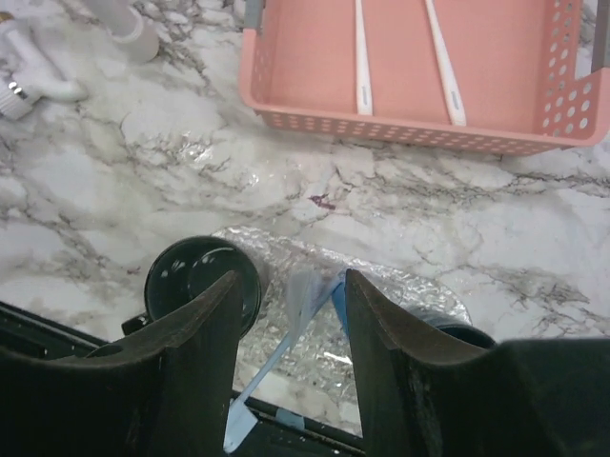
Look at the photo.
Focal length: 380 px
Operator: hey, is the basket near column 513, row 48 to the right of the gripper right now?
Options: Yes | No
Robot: Yes
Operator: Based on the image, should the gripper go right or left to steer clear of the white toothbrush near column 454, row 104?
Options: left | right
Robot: left
